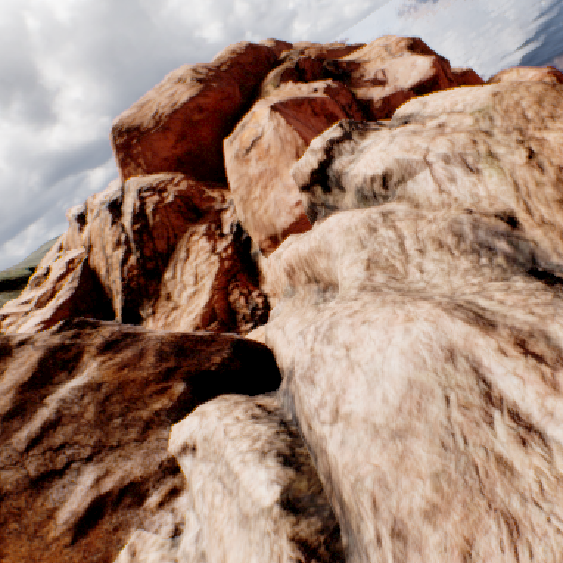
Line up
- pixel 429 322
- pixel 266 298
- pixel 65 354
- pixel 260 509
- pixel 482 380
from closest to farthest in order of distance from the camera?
pixel 482 380 → pixel 429 322 → pixel 260 509 → pixel 65 354 → pixel 266 298

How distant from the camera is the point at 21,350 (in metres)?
5.66

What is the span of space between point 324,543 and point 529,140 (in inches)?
126

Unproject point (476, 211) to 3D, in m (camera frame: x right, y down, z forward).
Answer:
(1.51, -0.54, 3.43)

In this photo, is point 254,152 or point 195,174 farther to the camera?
point 195,174

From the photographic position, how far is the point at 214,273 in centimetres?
3618

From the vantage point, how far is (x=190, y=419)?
176 inches

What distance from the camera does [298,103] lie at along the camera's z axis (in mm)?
35263

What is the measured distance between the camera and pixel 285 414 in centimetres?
390

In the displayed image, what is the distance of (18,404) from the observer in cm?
511

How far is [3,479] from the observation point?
458 cm

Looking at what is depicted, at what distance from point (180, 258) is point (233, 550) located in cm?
3632

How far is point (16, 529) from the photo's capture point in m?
4.24

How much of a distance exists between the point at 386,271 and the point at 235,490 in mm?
1970

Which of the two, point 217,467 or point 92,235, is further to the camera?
point 92,235

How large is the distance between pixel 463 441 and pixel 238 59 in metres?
50.8

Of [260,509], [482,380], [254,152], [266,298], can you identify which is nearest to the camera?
[482,380]

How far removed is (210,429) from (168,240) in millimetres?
35960

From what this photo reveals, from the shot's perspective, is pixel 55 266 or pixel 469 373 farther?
pixel 55 266

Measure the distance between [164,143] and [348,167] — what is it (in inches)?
1512

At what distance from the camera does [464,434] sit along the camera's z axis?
7.36 ft

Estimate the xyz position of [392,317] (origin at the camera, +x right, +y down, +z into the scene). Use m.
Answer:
(0.71, 0.22, 2.89)

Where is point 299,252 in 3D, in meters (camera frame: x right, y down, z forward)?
(0.24, -0.33, 5.30)
